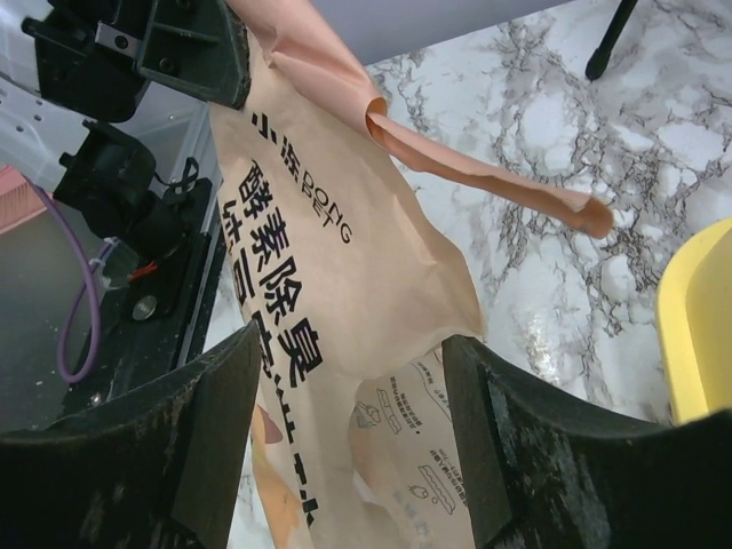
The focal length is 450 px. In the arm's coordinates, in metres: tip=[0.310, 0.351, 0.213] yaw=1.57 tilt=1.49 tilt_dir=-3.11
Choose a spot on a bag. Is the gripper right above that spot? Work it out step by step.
Bag: at (351, 286)
Spot straight below the gripper: (353, 340)
Gap right in the image ≈ 0.002 m
Gap up in the image ≈ 0.016 m
Image right, in the arm's axes = (cos(yaw), sin(yaw)) = (cos(1.57), sin(1.57)) = (0.001, 1.000)
Image up, in the arm's axes = (-sin(yaw), cos(yaw)) = (-1.000, 0.001)
Move = gap right × image right + gap up × image up = 0.002 × (0.001, 1.000) + 0.016 × (-1.000, 0.001) = (-0.016, 0.002) m
Goal = tip + move = (0.310, 0.351) + (-0.016, 0.002) = (0.294, 0.353) m
Distance to move = √((-0.016)² + 0.002²) = 0.016 m
Lined up (within 0.02 m)? 0.016 < 0.02, so yes
